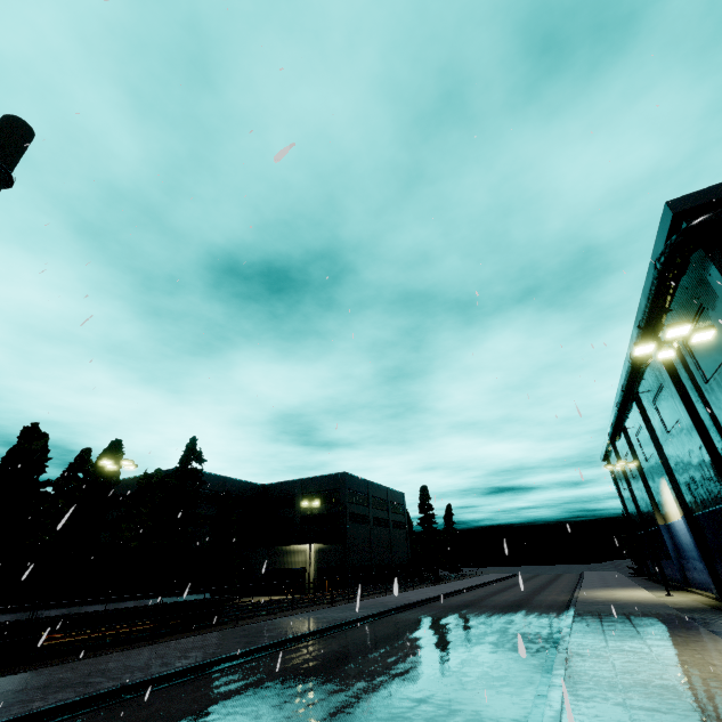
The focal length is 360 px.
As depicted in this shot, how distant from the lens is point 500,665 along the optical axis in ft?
40.3

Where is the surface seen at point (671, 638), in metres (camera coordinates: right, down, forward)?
(11.72, 10.50, 13.84)

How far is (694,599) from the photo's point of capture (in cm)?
2585

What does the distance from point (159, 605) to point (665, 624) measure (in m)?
23.6

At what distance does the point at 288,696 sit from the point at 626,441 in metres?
40.5

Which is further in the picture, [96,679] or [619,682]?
[96,679]

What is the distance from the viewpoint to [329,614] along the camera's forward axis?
80.7 feet

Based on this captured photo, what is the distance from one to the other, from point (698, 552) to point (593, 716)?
26.7 metres

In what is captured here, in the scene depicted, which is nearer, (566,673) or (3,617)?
(566,673)

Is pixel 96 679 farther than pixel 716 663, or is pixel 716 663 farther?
pixel 96 679

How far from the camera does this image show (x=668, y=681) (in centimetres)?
928

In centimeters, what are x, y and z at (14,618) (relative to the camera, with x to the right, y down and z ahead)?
(-1341, 998, 1407)

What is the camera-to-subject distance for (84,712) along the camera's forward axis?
9.50 metres

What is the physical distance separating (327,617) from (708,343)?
85.2ft

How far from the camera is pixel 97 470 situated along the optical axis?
36.6 meters

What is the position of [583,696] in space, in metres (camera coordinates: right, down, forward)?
(5.19, 7.85, 8.55)

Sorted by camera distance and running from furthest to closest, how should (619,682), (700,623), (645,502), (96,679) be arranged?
(645,502), (700,623), (96,679), (619,682)

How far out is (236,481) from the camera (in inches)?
2249

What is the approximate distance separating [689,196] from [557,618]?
2235 cm

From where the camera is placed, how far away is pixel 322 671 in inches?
492

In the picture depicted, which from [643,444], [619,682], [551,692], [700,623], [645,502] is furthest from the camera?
[645,502]

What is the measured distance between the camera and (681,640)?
13424 millimetres

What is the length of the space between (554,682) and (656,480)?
31.9 meters
